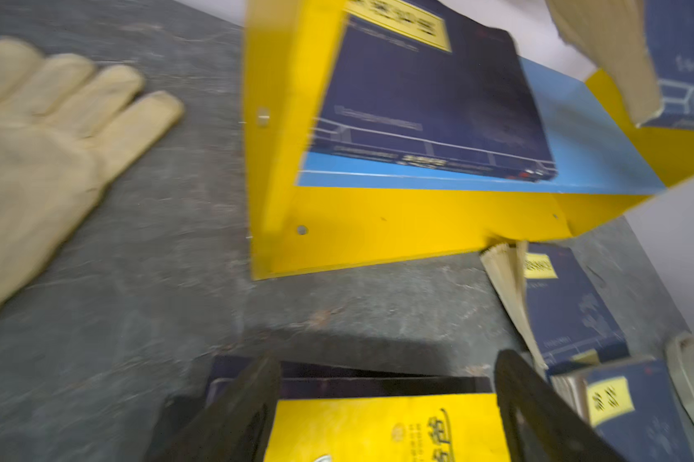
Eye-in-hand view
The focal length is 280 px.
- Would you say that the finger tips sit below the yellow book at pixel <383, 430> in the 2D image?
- No.
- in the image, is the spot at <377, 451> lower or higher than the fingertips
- In the image, the spot at <377, 451> appears lower than the fingertips.
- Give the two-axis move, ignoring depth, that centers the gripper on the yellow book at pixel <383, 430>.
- Translate 2 mm to the right and 94 mm down.
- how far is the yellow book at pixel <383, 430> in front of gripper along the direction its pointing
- 31 mm from the fingertips.
